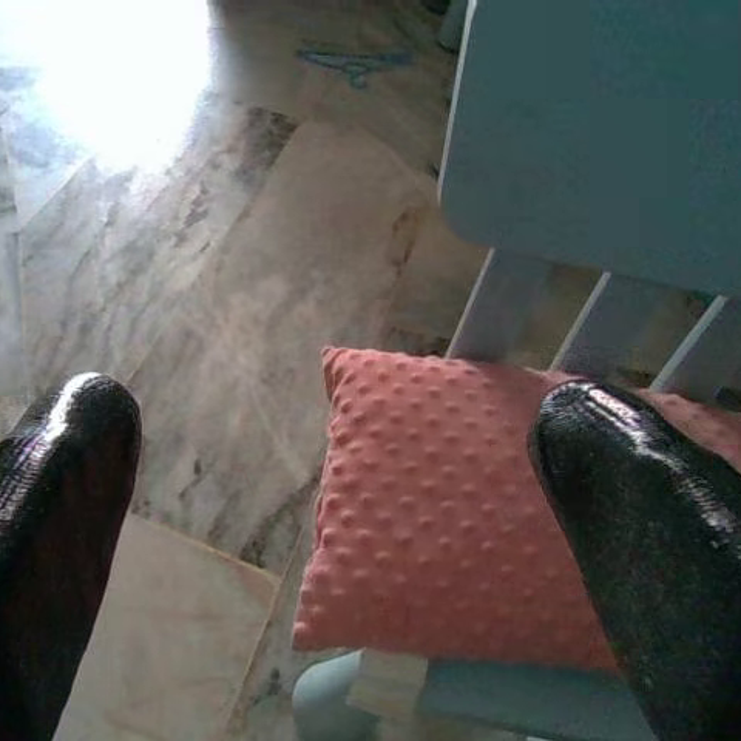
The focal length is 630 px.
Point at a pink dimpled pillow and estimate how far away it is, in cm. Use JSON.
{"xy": [442, 559], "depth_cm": 43.7}
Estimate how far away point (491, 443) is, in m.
0.476
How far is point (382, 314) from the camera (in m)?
1.032
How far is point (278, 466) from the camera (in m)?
0.870
